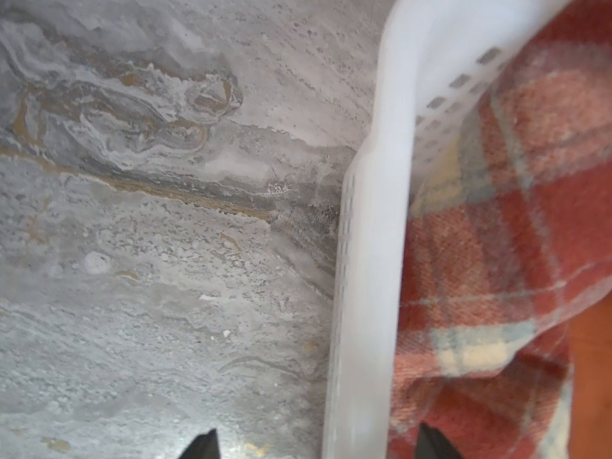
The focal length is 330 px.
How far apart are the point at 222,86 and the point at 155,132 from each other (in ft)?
0.134

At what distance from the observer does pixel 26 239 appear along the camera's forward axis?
14.9cm

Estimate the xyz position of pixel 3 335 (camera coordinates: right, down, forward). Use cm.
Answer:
(-13.1, 4.3, 14.5)

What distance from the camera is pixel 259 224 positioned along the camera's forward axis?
183mm

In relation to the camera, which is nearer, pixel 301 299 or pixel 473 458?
pixel 473 458

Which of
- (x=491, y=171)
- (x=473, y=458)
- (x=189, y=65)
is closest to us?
(x=491, y=171)

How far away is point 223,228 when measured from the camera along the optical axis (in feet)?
0.579

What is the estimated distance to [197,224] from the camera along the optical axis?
17.2 cm

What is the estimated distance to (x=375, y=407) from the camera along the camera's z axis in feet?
0.305

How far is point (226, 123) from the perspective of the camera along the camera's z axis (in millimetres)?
178

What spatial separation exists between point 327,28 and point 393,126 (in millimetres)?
130

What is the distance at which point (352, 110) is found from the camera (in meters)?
0.204

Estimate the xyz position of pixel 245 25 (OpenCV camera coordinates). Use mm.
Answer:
(-31, -100, 183)

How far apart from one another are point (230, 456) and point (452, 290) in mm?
147

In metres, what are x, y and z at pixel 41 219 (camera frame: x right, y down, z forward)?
(-0.116, -0.004, 0.151)

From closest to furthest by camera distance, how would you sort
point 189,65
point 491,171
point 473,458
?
point 491,171
point 473,458
point 189,65

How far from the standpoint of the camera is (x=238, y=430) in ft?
0.579

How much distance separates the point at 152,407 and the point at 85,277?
68mm

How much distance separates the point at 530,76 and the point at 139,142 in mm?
162

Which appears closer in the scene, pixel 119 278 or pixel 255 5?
pixel 119 278

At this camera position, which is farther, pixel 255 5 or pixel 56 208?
pixel 255 5

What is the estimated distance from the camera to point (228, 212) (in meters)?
0.177

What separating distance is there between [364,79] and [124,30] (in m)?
0.128
